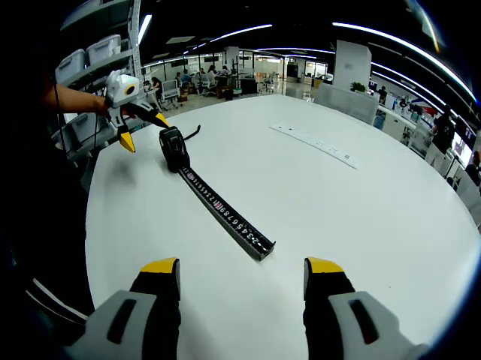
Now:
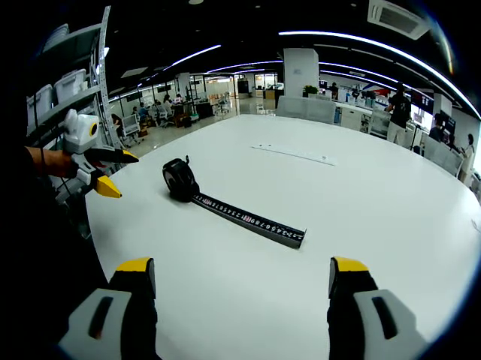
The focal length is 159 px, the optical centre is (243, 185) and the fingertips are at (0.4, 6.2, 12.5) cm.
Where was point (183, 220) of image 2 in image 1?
[164, 190]
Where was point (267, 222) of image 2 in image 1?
[237, 216]
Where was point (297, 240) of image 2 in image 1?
[260, 251]
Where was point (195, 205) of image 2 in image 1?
[179, 177]
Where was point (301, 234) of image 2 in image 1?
[268, 245]
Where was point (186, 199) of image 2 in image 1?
[174, 169]
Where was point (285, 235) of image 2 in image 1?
[248, 240]
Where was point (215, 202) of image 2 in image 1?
[197, 178]
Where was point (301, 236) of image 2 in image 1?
[267, 249]
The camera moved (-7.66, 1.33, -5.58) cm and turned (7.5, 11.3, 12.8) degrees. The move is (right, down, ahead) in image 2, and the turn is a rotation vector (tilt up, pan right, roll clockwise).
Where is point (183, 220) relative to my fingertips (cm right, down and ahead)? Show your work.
In image 1: (164, 190)
Lens distortion: too large to triangulate
Depth ≈ 29.2 cm
Right of the camera ≈ -11.7 cm
Down from the camera ≈ 6.9 cm
Offset = (right, down, depth) − fingertips = (-11.7, 6.9, 29.2) − (0.4, 6.2, 12.5) = (-12.1, 0.7, 16.7) cm
Is that point where the fingertips would close? no
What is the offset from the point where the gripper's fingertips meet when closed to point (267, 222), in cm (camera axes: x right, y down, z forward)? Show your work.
In image 1: (237, 216)
Lens distortion: small
With the camera's turn undone = (237, 216) rotated by (-7.5, -11.3, -12.8) degrees = (214, 243)
Parallax in x = 214 − 267 = -53 px
Pixels from centre = 214 − 243 = -29 px
Depth = (focal length × move right − pixels from centre × move ahead) / parallax = (159 × (-7.66) − (-29) × (-5.58)) / (-53) = (-1217.94 − 161.82) / (-53) = -1379.76 / (-53) = 26.0 cm
Right of the camera ≈ 4.2 cm
Down from the camera ≈ 6.3 cm
Offset = (right, down, depth) − fingertips = (4.2, 6.3, 26.0) − (0.4, 6.2, 12.5) = (3.8, 0.1, 13.5) cm
Is that point where the fingertips would close? no
